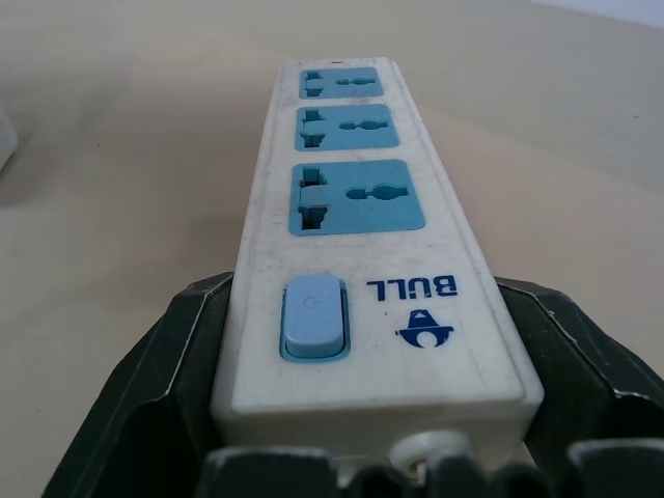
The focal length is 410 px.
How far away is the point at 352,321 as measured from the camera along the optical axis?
0.07 m

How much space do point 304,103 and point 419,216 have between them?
0.07 metres

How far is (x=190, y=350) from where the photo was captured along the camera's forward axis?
0.205 feet

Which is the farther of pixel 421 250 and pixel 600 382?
pixel 421 250

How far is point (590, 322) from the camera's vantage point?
0.216 ft

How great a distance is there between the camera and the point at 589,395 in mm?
59

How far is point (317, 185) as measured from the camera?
114 mm

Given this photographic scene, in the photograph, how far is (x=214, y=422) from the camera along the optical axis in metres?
0.06

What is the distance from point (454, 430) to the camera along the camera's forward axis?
0.07m

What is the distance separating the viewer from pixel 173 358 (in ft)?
0.20

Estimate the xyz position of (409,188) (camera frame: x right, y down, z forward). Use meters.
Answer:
(0.021, -0.015, 0.105)

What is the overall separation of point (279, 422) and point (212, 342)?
18 millimetres

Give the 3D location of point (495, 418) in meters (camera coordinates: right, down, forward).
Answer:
(0.027, 0.027, 0.065)

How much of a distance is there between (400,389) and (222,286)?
0.04 meters

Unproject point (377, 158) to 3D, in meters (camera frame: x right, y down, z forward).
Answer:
(0.014, -0.026, 0.117)

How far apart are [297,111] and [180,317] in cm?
9.2

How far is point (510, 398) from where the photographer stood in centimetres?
6.3

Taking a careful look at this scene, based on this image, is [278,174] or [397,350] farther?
[278,174]

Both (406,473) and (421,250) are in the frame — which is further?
(421,250)

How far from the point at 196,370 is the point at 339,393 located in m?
0.02
